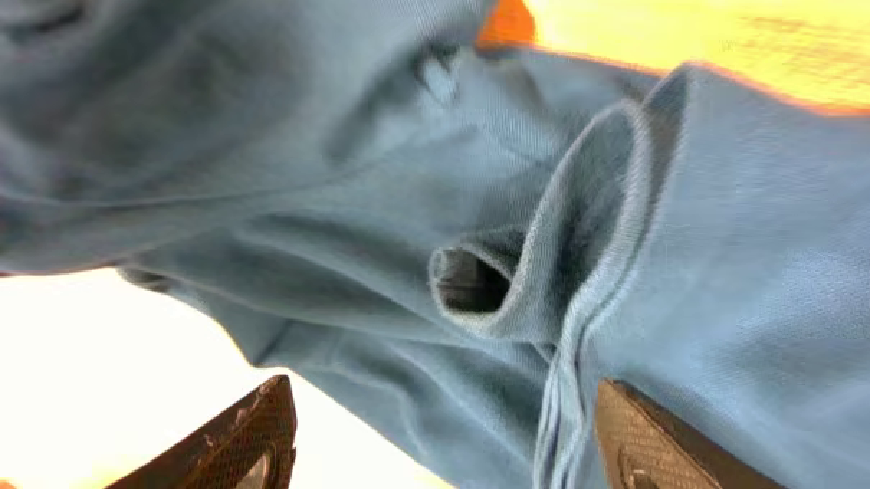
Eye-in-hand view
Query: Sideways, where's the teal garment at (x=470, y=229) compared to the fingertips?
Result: Roughly 0.006 m to the right.
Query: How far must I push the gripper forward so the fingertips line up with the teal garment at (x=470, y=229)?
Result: 0.109 m ahead.
